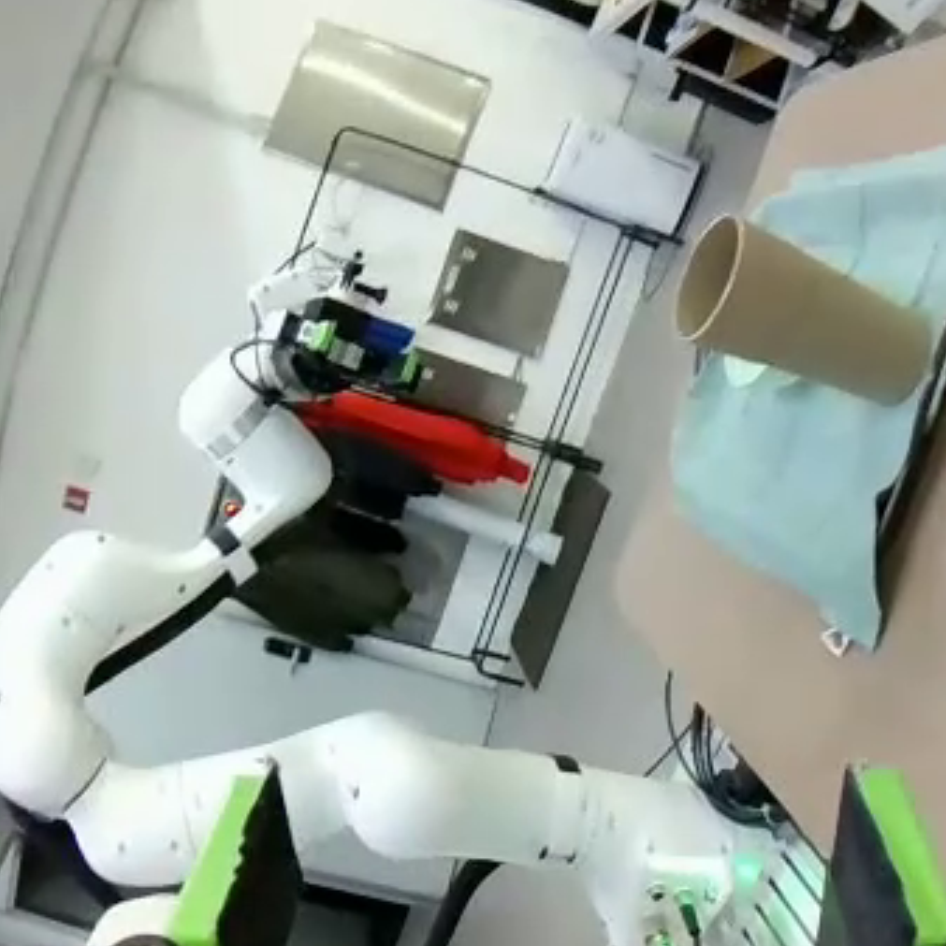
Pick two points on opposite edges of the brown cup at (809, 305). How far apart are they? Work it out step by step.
Physical size ≈ 7.1 cm
Endpoints: (789, 368), (824, 261)
Apparent size = √((824 - 789)² + (368 - 261)²) = 113 px
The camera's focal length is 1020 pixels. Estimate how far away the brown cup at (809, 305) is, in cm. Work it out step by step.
Depth = focal length · physical size / apparent size = 1020 · 7.1 / 113 = 64.1 cm
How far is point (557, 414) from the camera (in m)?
4.228
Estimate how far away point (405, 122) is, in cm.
381.3
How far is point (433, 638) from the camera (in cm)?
427.2
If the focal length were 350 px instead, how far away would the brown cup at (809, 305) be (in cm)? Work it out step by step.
Depth = focal length · physical size / apparent size = 350 · 7.1 / 113 = 22.0 cm
